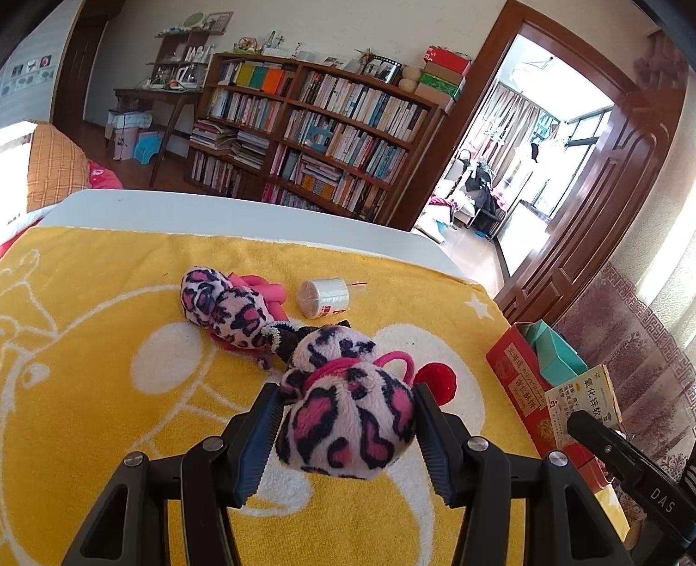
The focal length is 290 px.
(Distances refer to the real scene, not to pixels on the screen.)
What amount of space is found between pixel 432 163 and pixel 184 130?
194.5 centimetres

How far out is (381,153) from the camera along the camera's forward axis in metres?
1.39

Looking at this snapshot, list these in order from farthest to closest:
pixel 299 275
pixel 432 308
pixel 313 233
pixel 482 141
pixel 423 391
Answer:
1. pixel 482 141
2. pixel 313 233
3. pixel 432 308
4. pixel 299 275
5. pixel 423 391

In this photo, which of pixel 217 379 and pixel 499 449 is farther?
pixel 217 379

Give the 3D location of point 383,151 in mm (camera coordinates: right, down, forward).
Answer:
(186, -700, 1384)

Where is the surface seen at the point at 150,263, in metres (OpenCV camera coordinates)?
(-0.217, -0.027, 0.257)

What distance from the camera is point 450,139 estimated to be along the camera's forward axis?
4.356ft

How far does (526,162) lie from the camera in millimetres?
2879

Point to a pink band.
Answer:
(399,359)

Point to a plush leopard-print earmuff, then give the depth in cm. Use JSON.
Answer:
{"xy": [345, 424], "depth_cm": 8.3}

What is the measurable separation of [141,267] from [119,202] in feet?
0.70

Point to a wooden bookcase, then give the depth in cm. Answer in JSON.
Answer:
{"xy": [314, 133], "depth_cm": 147.2}

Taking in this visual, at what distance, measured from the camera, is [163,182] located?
175.1 cm

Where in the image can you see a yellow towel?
(88, 405)

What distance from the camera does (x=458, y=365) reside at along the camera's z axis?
0.31m

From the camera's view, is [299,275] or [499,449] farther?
[299,275]

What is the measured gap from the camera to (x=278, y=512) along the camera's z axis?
125 millimetres

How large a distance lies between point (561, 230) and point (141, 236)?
1.71 meters

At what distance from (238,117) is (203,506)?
6.747 ft

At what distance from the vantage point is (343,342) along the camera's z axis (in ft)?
0.39

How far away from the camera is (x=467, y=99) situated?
1.18 m
